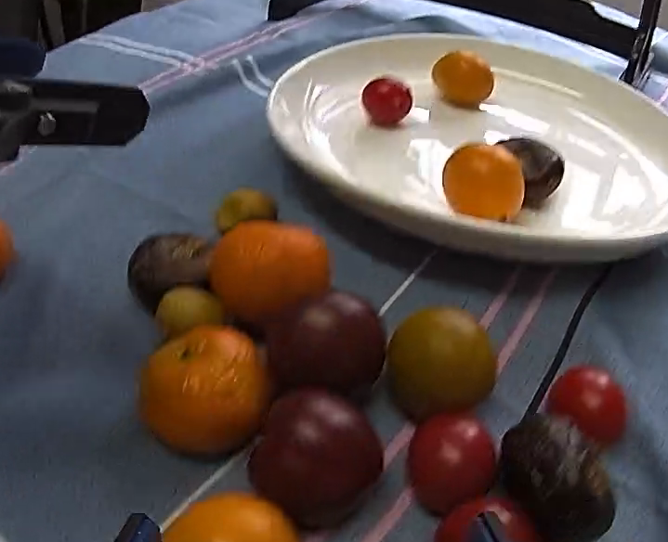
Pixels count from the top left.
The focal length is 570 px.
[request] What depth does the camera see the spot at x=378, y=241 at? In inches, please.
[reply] 10.4 inches or so.
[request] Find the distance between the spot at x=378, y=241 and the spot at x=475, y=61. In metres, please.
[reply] The distance is about 0.168 metres.
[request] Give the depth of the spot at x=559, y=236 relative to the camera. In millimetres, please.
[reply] The spot at x=559, y=236 sits about 211 millimetres away.
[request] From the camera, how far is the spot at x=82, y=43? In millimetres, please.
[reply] Its depth is about 491 millimetres.
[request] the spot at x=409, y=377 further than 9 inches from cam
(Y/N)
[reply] N
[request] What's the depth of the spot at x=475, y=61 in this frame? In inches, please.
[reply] 13.8 inches or so.
